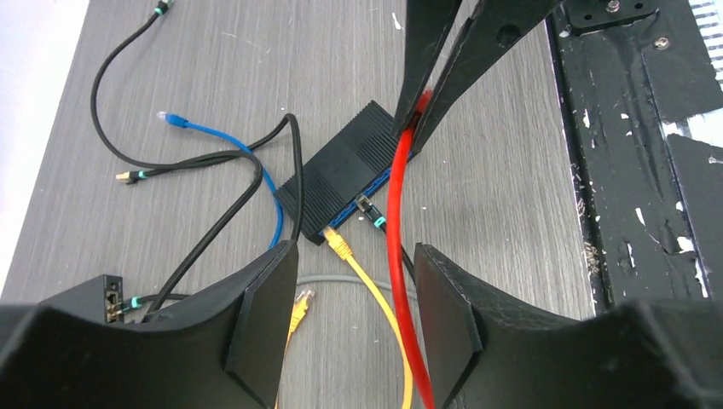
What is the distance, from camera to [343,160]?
1.178ft

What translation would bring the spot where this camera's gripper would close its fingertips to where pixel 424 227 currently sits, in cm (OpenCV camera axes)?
(6.1, 0.1, 19.2)

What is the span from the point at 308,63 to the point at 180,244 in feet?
0.859

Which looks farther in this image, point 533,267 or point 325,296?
point 325,296

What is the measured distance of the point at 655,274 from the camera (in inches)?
10.77

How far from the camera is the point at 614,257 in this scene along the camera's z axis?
0.286 meters

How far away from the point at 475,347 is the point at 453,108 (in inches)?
13.08

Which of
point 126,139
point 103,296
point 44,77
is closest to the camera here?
point 103,296

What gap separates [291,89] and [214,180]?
0.463 feet

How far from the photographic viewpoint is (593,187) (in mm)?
306

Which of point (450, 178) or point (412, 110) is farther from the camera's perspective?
point (450, 178)

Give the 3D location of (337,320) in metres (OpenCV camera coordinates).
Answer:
(-0.022, 0.106, 0.340)

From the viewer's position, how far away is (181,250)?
1.377 feet

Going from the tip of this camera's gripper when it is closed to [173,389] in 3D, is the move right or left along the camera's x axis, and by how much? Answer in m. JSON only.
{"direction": "left", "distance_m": 0.026}

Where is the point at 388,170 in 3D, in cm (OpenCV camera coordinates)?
(2.5, -3.3, 35.1)

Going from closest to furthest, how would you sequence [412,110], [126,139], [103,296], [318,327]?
[412,110]
[318,327]
[103,296]
[126,139]

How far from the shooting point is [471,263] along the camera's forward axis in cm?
31.9

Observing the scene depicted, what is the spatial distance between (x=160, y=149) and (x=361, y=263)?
1.053 feet

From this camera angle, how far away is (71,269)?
46.5cm

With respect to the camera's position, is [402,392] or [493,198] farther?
[493,198]

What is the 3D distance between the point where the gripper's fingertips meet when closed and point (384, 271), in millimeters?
197

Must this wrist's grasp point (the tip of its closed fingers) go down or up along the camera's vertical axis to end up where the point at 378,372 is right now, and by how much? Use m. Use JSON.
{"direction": "down", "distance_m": 0.125}

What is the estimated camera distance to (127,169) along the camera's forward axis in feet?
1.600

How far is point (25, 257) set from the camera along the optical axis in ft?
1.634

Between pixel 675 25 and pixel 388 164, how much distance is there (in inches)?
10.98

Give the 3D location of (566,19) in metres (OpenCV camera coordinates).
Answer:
(0.200, -0.182, 0.355)

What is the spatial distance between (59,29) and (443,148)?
0.688 m
